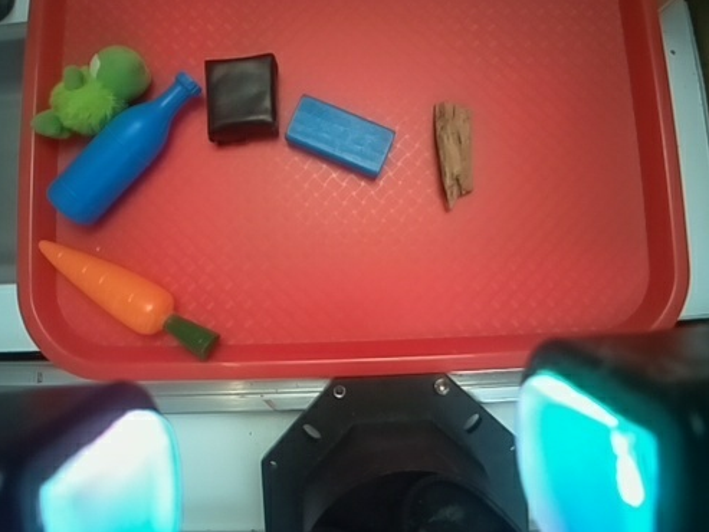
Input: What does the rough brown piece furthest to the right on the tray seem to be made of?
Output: It seems to be made of wood.
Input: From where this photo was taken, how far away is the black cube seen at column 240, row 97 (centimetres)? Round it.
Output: Around 27 centimetres.
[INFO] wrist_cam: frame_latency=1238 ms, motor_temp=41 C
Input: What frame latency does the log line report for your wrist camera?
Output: The log line reports a frame latency of 1238 ms.
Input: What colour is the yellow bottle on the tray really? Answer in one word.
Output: Blue
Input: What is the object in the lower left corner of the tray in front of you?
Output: It is a toy carrot.
